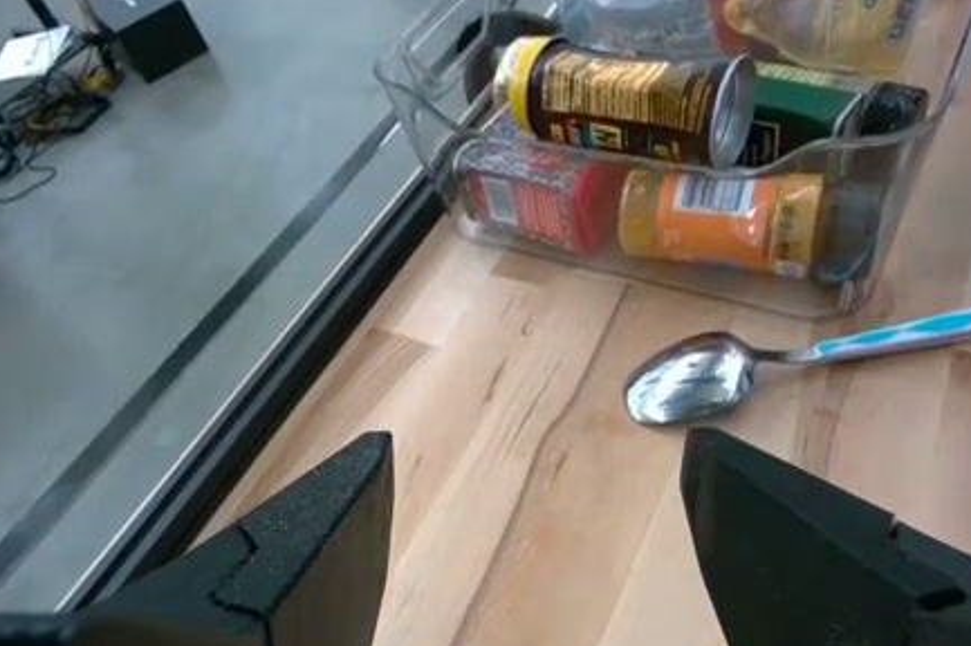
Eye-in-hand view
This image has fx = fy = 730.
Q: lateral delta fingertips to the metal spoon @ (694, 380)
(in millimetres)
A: Right by 86 mm
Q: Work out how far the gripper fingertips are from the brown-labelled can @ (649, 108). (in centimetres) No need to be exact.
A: Approx. 25 cm
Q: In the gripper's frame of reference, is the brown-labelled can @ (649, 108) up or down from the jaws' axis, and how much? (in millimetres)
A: Up by 39 mm
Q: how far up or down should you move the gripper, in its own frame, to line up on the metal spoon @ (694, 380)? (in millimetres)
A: Down by 73 mm
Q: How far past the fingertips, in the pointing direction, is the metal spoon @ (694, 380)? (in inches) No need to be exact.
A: Approx. 8 in
